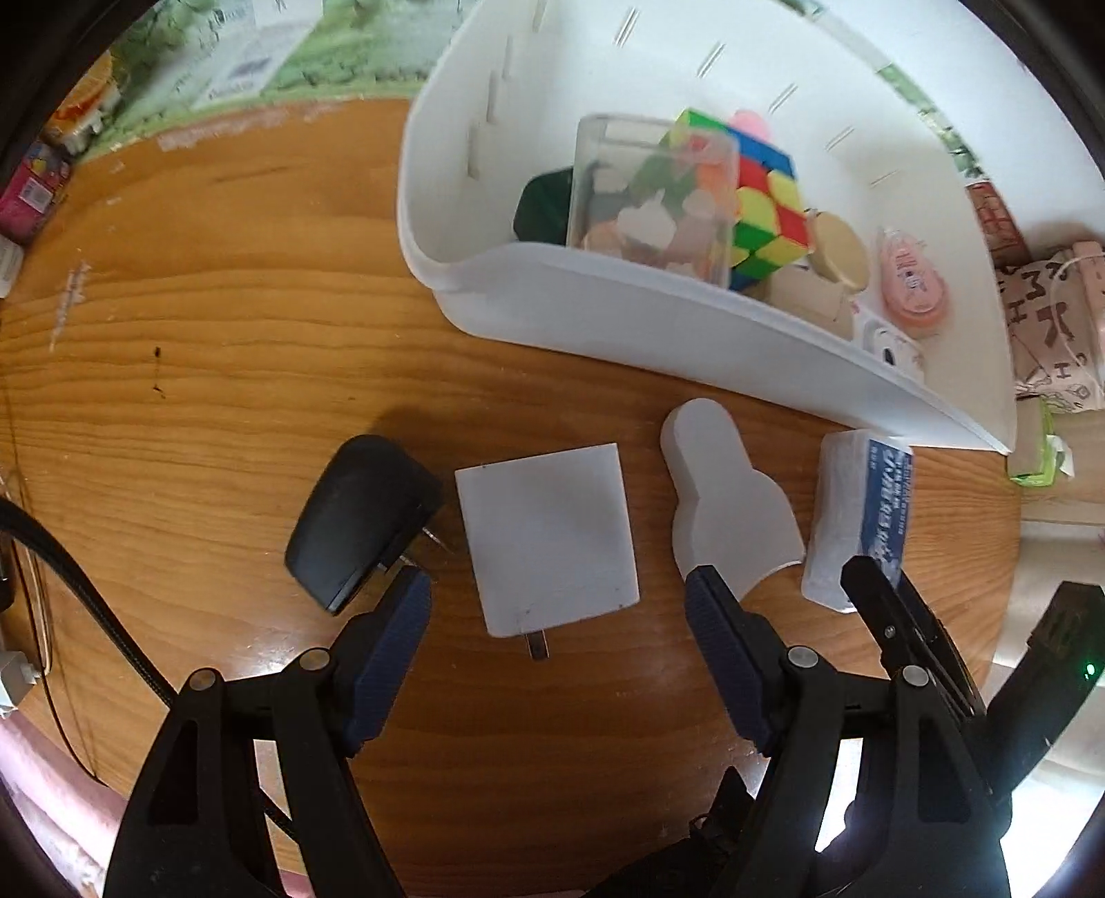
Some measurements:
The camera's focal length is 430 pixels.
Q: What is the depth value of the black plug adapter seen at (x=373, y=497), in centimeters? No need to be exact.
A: About 12 centimeters.
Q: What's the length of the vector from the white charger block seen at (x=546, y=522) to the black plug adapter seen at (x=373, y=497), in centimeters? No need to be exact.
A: About 5 centimeters.
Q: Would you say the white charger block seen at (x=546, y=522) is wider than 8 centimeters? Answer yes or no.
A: No.
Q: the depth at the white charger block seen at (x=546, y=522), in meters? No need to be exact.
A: About 0.13 meters.
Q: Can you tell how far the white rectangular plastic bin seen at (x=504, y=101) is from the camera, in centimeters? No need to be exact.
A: About 15 centimeters.
